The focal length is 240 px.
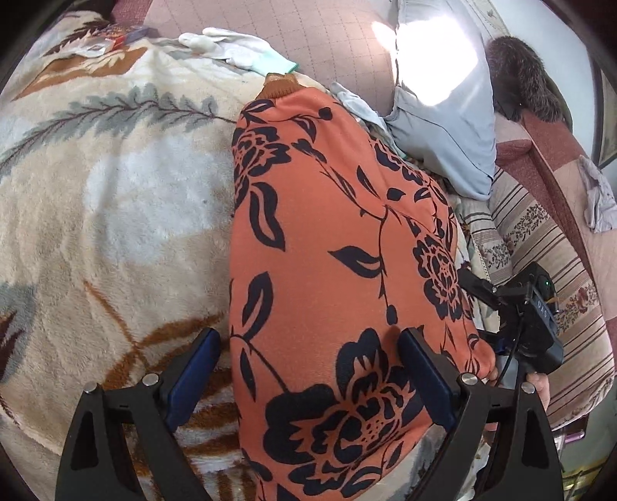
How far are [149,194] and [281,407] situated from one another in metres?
0.128

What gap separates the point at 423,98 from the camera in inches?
9.90

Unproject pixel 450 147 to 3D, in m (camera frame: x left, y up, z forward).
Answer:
(-0.229, 0.188, 0.292)

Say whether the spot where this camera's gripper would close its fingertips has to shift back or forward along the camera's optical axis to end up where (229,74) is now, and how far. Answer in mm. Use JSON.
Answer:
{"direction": "forward", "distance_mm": 65}

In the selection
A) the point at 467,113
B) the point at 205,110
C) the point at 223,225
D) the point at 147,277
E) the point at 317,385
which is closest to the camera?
the point at 317,385

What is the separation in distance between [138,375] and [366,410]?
0.335 feet

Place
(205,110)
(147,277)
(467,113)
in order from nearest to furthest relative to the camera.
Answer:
1. (147,277)
2. (205,110)
3. (467,113)

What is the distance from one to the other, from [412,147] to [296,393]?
361 mm

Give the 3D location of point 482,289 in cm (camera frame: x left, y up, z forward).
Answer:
(-15.2, -2.1, 16.4)

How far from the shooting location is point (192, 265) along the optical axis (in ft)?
0.377

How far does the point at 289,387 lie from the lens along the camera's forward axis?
0.246ft

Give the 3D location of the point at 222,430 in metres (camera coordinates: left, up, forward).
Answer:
(0.042, -0.082, 0.090)

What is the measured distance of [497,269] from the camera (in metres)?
0.415

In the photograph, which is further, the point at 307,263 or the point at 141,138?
the point at 141,138

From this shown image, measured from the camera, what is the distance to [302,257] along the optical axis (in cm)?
9.5

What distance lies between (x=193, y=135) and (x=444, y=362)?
205 millimetres

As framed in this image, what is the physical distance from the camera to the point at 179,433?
0.253 ft

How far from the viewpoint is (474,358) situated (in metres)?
0.131

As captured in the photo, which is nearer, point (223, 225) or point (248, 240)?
point (248, 240)

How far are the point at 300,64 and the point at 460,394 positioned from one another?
0.413 m

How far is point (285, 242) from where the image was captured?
0.096m

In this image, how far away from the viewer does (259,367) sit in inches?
3.11

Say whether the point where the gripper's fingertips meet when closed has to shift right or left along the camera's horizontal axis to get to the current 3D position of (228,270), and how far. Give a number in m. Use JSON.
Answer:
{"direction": "left", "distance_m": 0.044}

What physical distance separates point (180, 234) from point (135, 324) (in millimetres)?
54

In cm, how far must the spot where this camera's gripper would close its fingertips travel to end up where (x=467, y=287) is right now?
14.8

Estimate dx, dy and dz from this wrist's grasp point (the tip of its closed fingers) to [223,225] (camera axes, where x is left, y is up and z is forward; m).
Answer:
(0.051, 0.059, 0.004)

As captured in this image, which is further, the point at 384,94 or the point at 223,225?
the point at 384,94
